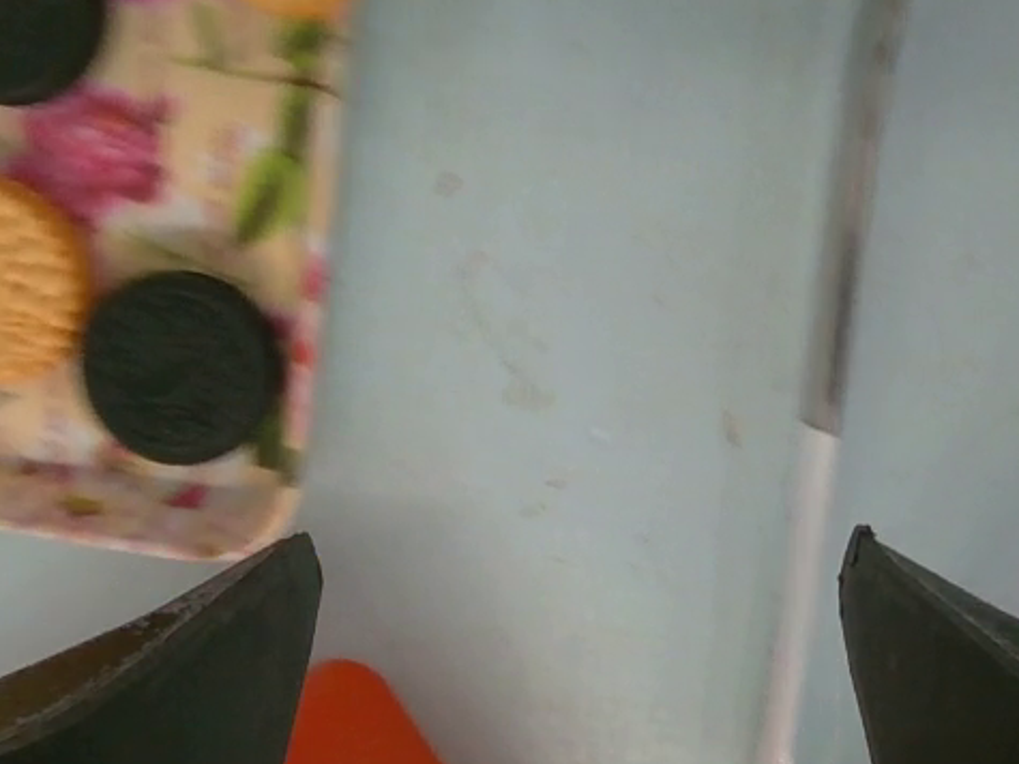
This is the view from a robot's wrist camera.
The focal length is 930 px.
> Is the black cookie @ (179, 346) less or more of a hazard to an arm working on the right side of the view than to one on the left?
Less.
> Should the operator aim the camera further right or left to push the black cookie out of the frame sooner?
Right.
